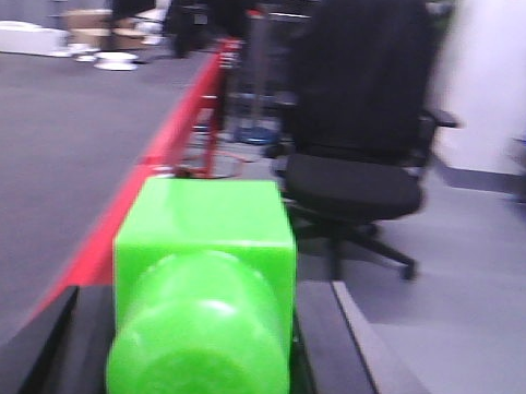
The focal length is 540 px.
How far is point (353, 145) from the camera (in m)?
2.16
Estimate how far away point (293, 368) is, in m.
0.09
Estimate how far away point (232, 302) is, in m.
0.08
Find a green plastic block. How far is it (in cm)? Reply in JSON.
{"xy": [199, 383], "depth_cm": 7.8}
